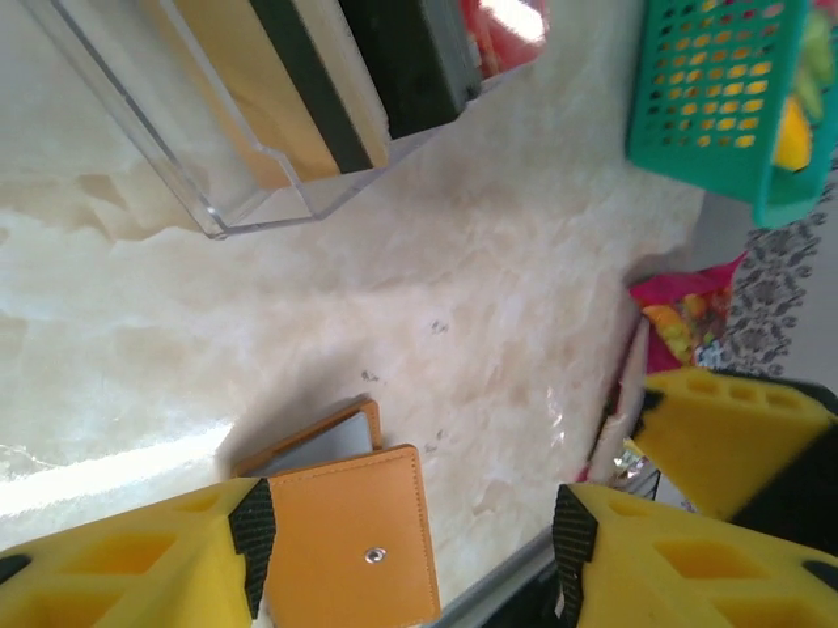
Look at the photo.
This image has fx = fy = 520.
fingertips to the card holder at pixel (350,565) along approach axis ... 3.3 inches.
in-plane offset from the gripper axis to the card holder at pixel (350,565) ... 1.1 inches to the left, 4.8 inches down.
